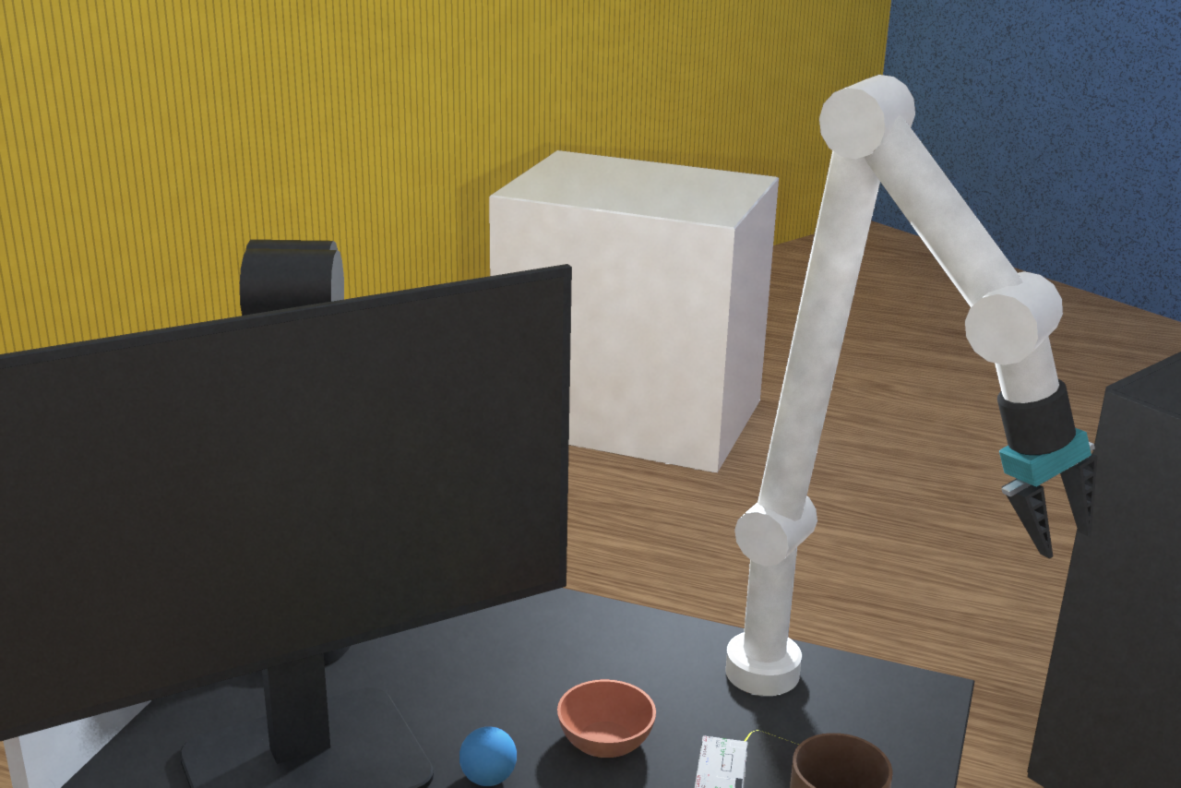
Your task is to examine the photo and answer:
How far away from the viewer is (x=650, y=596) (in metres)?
3.007

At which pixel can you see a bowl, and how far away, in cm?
(606, 717), 142.3 cm

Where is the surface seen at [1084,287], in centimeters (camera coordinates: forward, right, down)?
(479.2, 174.3, -37.6)

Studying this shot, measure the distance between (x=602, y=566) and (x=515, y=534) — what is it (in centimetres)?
177.9

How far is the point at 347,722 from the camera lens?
1402mm

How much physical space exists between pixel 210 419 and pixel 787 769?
25.94 inches

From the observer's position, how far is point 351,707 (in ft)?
4.671

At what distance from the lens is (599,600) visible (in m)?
1.630

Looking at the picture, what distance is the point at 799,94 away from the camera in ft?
16.260

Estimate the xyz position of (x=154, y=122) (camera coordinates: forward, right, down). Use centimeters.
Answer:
(342.7, -110.0, -68.5)

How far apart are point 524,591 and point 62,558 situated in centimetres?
45.7

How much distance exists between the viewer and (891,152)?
3.853 ft

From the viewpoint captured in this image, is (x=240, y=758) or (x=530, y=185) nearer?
(x=240, y=758)

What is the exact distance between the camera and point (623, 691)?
1.423 meters

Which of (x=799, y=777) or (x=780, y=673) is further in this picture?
(x=780, y=673)

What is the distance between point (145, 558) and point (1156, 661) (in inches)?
66.96

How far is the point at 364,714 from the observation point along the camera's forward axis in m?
1.413
